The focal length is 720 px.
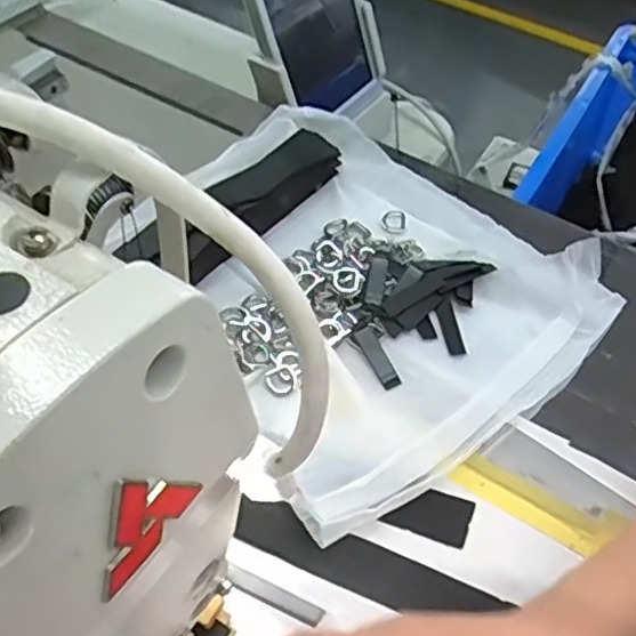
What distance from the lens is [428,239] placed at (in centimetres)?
54.0

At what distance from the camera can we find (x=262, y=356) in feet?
1.54

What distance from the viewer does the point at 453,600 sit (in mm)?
380

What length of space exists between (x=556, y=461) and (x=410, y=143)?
1.584 ft

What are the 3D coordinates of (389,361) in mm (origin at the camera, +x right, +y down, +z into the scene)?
(47, 29, 469)

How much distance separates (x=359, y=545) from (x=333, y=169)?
31.4 cm

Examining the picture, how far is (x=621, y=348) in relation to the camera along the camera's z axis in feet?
1.60

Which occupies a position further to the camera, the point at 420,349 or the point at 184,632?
the point at 420,349

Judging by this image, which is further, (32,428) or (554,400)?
(554,400)

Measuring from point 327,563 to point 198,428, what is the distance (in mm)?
215

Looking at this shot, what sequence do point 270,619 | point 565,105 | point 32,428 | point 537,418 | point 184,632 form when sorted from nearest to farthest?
point 32,428, point 184,632, point 270,619, point 537,418, point 565,105

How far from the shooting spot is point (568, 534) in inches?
15.75

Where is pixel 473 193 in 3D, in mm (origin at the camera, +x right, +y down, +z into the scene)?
(126, -100, 579)

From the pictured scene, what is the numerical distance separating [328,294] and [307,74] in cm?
40.1

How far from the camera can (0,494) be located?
0.481ft

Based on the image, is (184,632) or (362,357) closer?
(184,632)

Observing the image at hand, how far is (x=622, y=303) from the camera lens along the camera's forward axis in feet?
1.67

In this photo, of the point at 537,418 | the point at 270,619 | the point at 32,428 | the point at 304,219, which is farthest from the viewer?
the point at 304,219

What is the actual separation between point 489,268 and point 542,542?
0.673 feet

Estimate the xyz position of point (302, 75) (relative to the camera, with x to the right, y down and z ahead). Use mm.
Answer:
(-16, -267, 820)

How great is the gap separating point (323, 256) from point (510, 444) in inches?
7.44

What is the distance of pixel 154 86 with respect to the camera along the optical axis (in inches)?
27.71

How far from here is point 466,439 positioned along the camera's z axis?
433 mm
